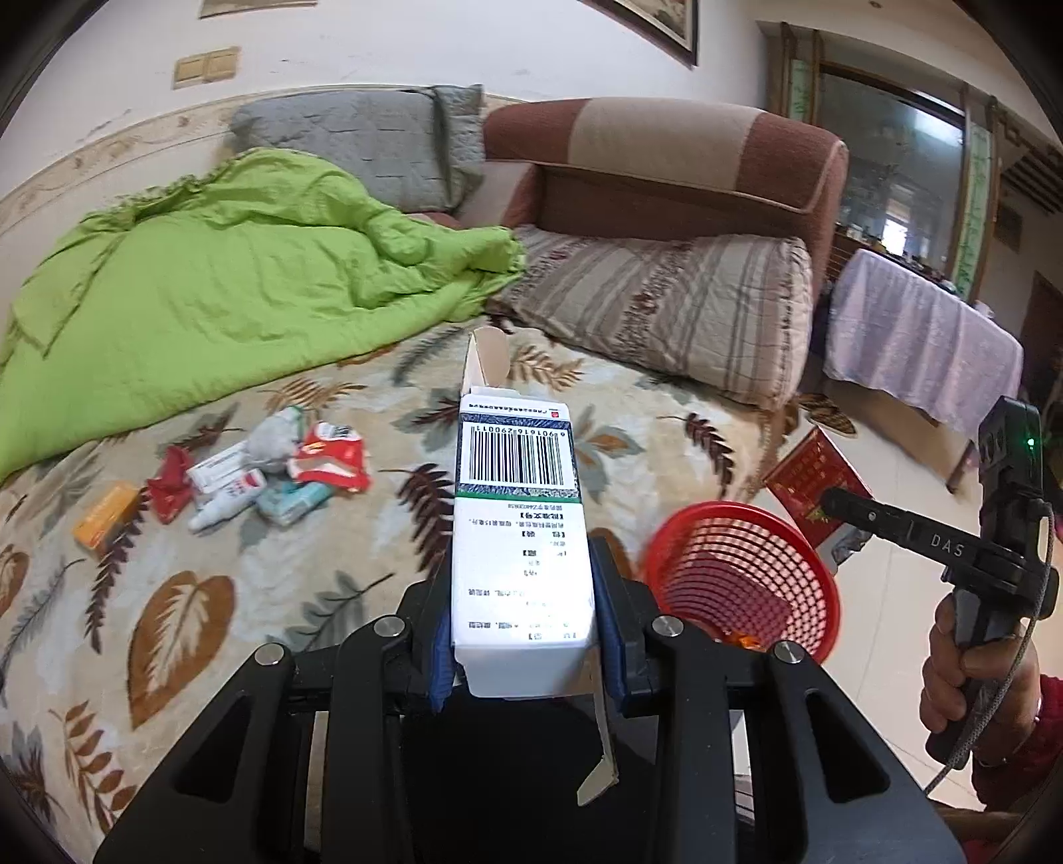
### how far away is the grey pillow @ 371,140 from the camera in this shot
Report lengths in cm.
about 71.3 centimetres

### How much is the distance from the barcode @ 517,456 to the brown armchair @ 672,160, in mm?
about 824 millimetres

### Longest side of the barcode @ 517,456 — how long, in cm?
about 2.9 centimetres

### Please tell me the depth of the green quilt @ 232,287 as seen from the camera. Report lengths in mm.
about 537 millimetres

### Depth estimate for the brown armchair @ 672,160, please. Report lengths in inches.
about 25.1 inches

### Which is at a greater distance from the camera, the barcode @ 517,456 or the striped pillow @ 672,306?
the striped pillow

